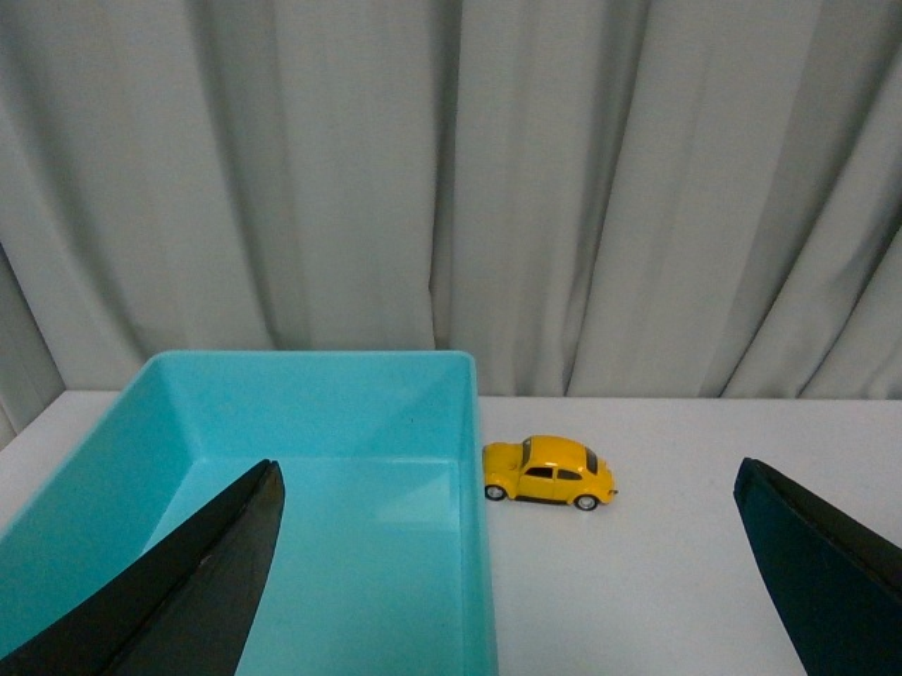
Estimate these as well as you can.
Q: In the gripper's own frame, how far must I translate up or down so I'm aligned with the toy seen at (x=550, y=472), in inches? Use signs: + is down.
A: 8.6
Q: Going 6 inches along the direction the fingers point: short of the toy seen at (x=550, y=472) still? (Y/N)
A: Y.
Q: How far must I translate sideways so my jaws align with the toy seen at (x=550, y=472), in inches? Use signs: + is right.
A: 2.6
